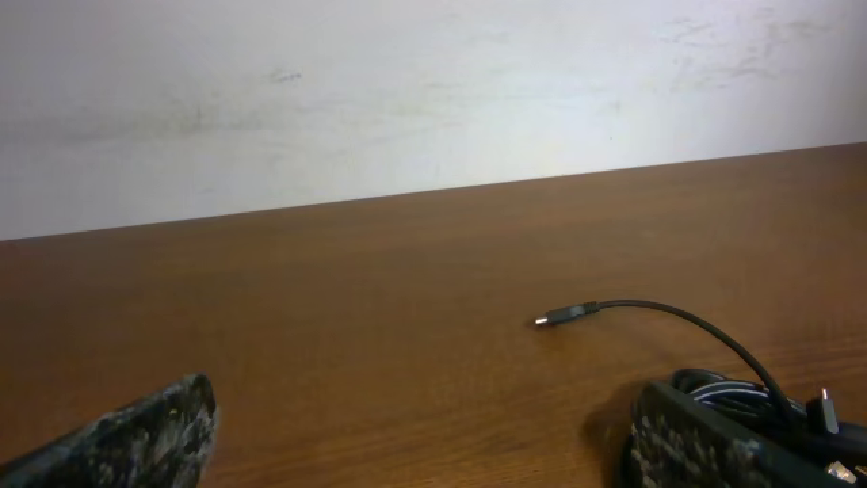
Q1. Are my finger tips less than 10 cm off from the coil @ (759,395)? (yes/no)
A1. no

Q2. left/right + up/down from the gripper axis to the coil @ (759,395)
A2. right 20.0 cm, then down 12.8 cm

